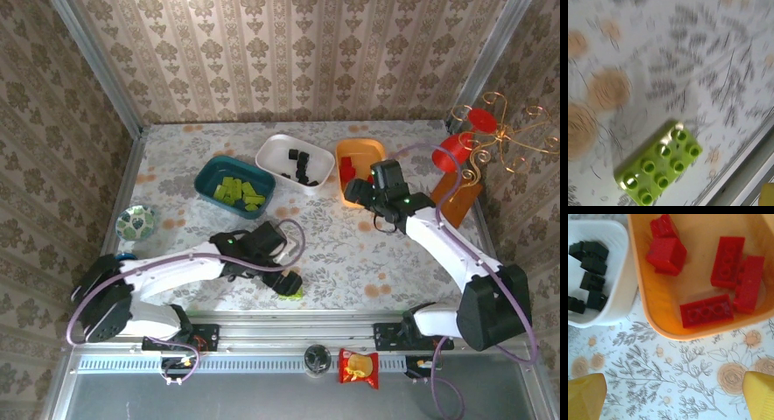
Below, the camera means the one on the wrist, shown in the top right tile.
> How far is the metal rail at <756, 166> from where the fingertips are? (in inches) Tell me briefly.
The straight-line distance between the gripper tips and the metal rail at <756, 166> is 5.6 in.
